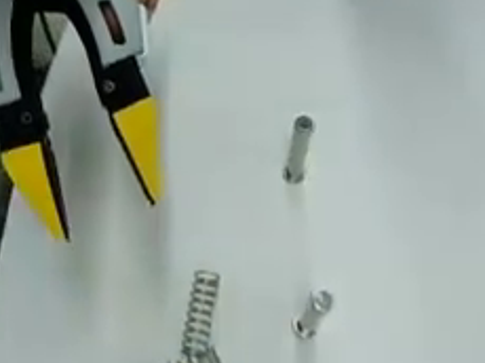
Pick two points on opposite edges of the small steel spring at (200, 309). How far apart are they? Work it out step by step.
Real size ≈ 5.3 cm
Endpoints: (195, 354), (206, 270)
Apparent size = √((206 - 195)² + (354 - 270)²) = 85 px
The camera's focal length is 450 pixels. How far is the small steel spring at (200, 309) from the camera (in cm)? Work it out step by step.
Depth = focal length × real size / apparent size = 450 × 5.3 / 85 = 28.1 cm
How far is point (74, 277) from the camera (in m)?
0.27
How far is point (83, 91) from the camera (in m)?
0.35
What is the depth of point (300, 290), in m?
0.28
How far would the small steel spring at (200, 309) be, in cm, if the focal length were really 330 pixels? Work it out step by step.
Depth = focal length × real size / apparent size = 330 × 5.3 / 85 = 20.6 cm
